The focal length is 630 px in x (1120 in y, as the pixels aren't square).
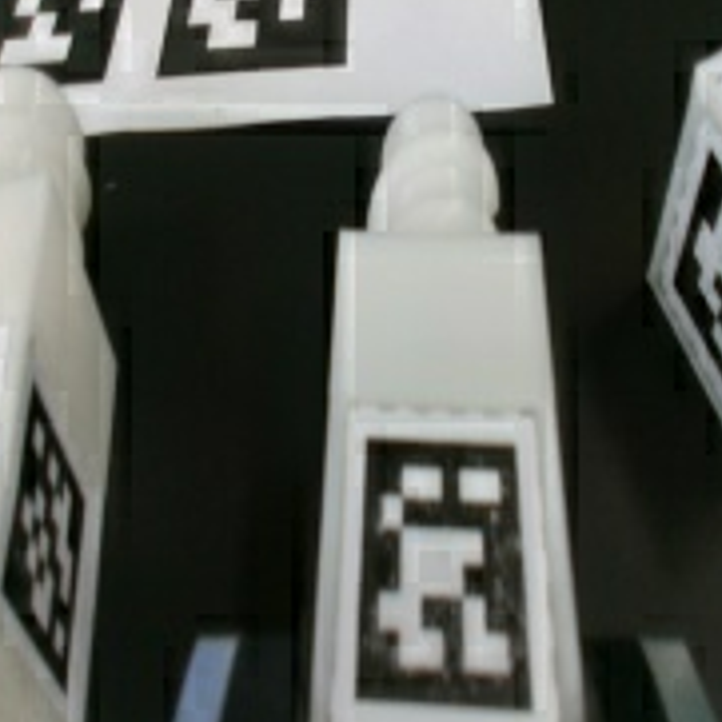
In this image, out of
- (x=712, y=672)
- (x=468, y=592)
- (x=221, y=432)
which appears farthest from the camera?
(x=221, y=432)

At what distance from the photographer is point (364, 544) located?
0.067m

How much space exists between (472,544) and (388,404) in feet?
0.042

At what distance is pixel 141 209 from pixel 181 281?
17 mm

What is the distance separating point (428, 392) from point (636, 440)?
60mm

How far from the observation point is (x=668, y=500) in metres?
0.110

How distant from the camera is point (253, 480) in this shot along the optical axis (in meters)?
0.118

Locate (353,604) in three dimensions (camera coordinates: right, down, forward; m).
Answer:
(-0.001, 0.014, 0.065)

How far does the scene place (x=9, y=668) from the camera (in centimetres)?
8.5

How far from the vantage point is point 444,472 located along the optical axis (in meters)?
0.069

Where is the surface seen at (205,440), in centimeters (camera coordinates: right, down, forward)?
(-3.0, 0.9, 12.2)

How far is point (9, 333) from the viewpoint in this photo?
0.095 meters

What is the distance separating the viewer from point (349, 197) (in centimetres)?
14.3

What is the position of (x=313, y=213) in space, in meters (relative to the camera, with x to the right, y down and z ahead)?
(-0.011, -0.019, 0.142)

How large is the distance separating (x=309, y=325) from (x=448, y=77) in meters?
0.054

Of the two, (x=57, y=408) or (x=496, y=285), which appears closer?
(x=496, y=285)

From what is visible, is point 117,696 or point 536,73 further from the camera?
point 536,73

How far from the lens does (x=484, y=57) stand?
0.156 meters

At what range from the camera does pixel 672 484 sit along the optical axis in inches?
4.36

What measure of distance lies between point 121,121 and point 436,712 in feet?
0.418

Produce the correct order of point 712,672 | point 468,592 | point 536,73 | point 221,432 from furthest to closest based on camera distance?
point 536,73, point 221,432, point 712,672, point 468,592

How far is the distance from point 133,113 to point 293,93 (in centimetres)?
3.9

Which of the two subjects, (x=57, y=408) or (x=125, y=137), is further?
(x=125, y=137)
